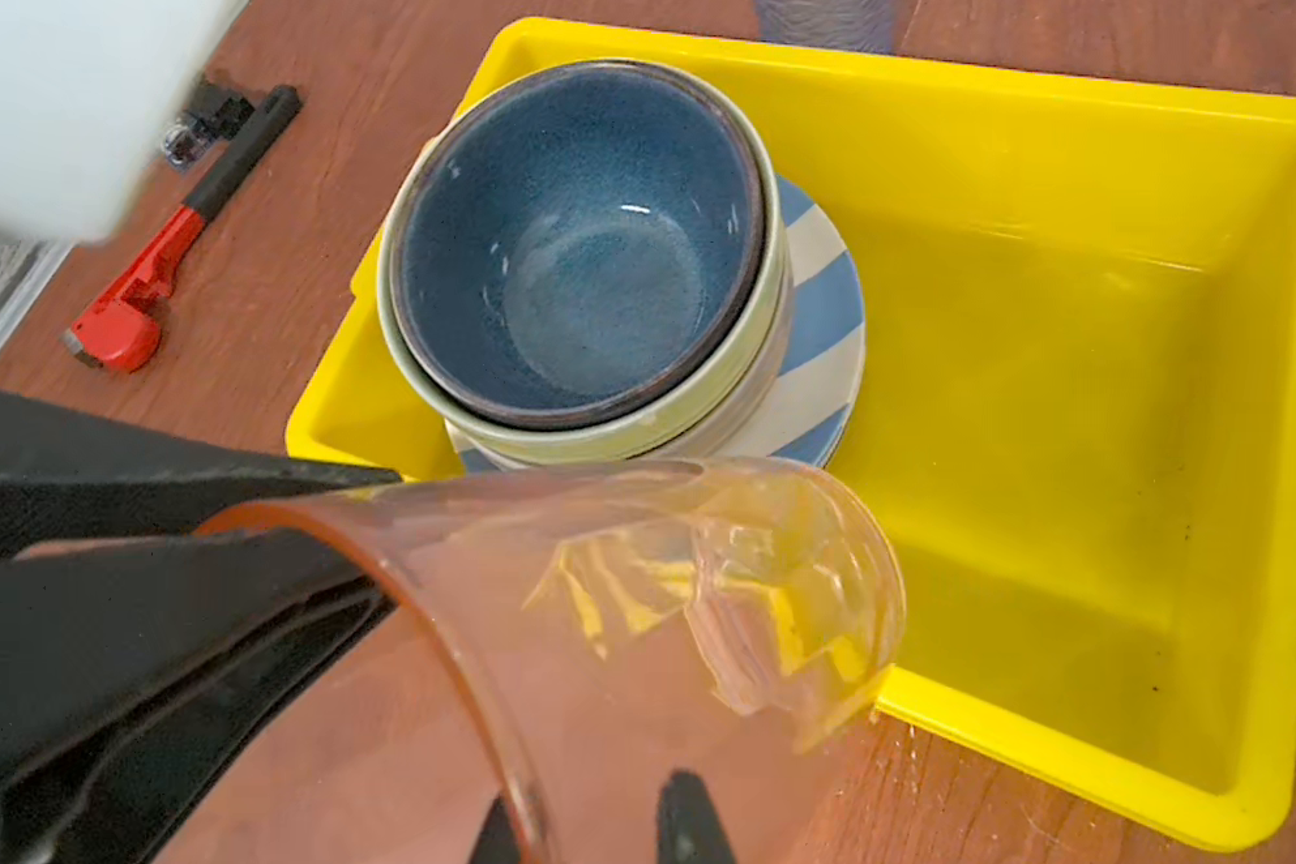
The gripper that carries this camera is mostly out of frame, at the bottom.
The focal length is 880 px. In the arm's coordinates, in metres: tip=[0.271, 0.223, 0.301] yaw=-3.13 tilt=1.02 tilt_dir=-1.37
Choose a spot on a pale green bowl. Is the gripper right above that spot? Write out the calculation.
Pale green bowl: at (697, 409)
Spot straight below the gripper: (587, 833)
Error right in the picture ≈ -0.014 m (as if seen from straight overhead; perspective puts the point's pixel right of the landing spot)
Error up in the picture ≈ 0.126 m
Picture right, in the arm's axes = (cos(yaw), sin(yaw)) = (cos(-3.13), sin(-3.13)) = (-1.000, -0.012)
Picture up, in the arm's axes = (-sin(yaw), cos(yaw)) = (0.012, -1.000)
Move = error right × picture right + error up × picture up = -0.014 × (-1.000, -0.012) + 0.126 × (0.012, -1.000) = (0.016, -0.126) m
New position = tip + move = (0.271, 0.223) + (0.016, -0.126) = (0.287, 0.097) m
Length of the move = √(0.016² + (-0.126)²) = 0.127 m
Lined up (within 0.02 m)? 0.127 ≥ 0.02, so no
